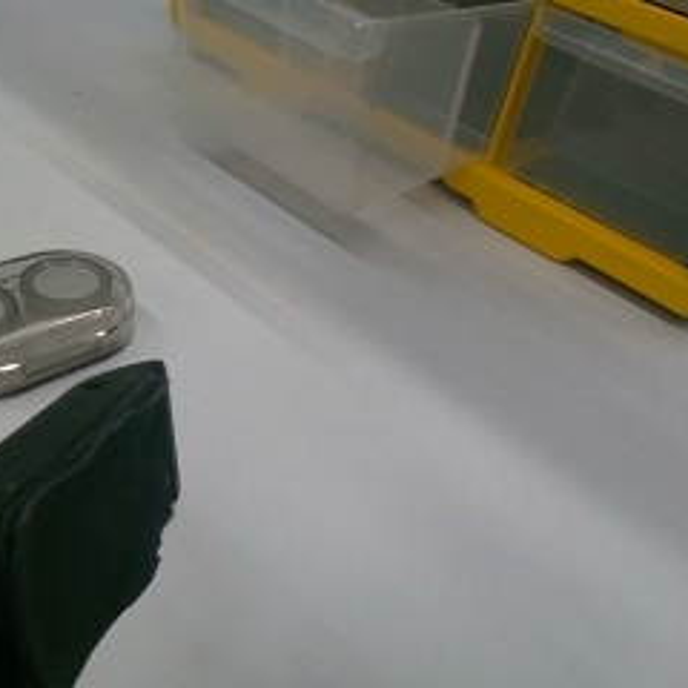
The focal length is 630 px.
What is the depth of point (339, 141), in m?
0.25
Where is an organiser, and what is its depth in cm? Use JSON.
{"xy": [646, 133], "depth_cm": 27.7}
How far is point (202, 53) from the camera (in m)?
0.28
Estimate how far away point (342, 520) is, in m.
0.17
